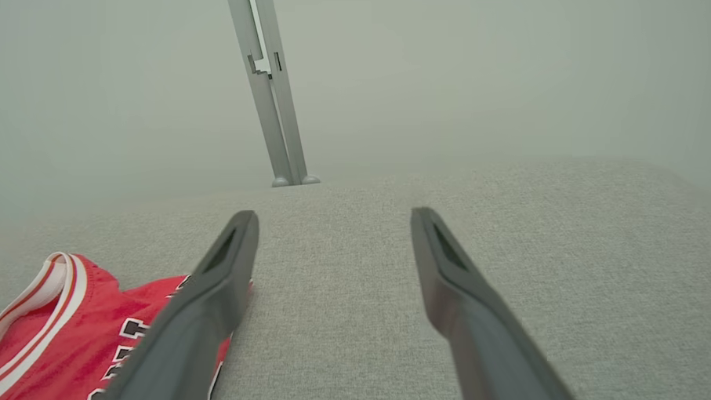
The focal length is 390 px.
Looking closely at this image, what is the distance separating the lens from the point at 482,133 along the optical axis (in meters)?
0.769

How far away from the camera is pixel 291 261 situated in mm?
369

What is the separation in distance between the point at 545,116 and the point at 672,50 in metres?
0.221

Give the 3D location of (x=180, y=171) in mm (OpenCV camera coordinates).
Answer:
(-390, -63, 838)

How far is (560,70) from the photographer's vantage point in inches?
27.75

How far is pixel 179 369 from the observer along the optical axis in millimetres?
65

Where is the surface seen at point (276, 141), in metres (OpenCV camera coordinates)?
(-0.164, -0.121, 0.798)

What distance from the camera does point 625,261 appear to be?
33.2 centimetres

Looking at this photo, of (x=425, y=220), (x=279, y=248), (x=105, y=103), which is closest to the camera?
(x=425, y=220)

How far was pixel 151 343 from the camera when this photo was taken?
6.7cm

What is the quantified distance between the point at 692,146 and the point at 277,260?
0.829 meters

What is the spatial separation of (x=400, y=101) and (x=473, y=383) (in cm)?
70.7

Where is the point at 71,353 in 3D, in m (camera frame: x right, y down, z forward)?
(-0.195, 0.106, 0.250)

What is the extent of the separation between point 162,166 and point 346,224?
1.972 feet

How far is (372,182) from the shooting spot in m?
0.500

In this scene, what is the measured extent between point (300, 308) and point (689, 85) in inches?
31.44

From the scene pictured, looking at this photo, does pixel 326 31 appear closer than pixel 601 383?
No

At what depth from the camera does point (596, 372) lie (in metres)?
0.251

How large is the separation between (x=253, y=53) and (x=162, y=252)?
45.0 centimetres

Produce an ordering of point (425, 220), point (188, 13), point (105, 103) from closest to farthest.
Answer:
1. point (425, 220)
2. point (188, 13)
3. point (105, 103)

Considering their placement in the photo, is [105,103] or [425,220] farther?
[105,103]

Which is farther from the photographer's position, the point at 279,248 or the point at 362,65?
the point at 362,65

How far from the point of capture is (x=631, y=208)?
397mm
